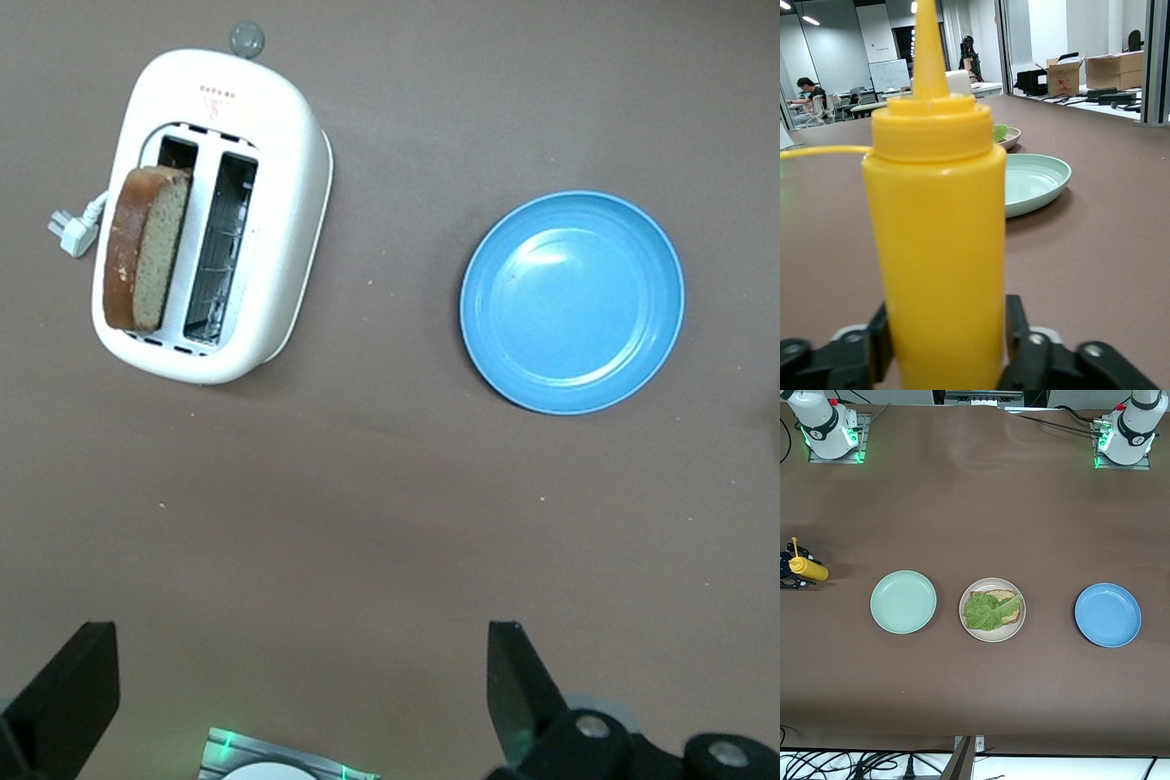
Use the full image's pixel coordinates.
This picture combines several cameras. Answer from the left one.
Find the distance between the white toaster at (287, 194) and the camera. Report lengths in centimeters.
42.0 cm
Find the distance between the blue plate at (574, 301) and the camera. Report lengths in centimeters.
57.2 cm
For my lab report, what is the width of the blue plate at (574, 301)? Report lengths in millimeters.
198 mm
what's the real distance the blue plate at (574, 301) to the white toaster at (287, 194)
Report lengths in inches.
11.6 in
